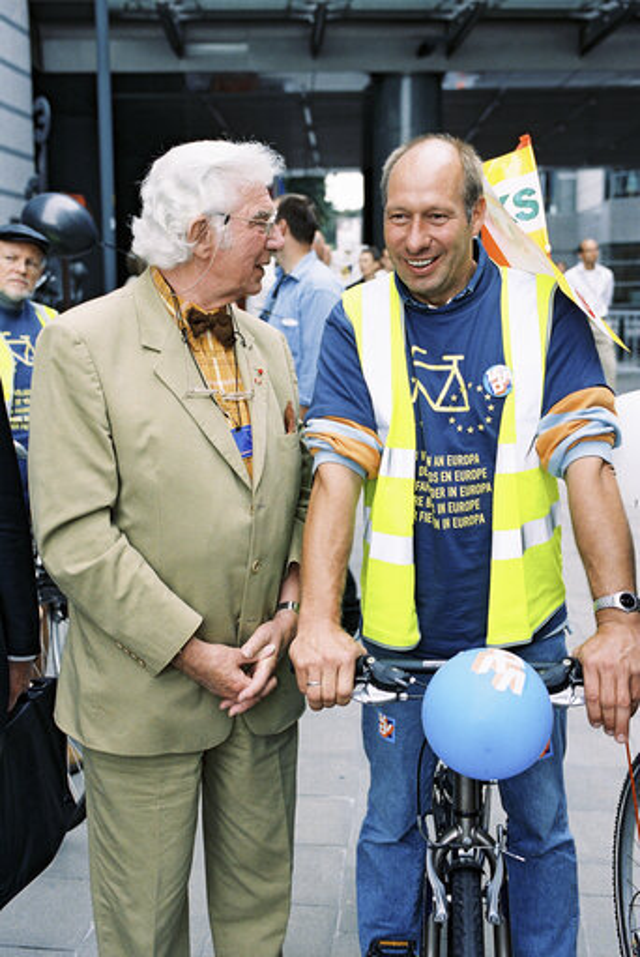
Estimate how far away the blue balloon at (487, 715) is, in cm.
170.2
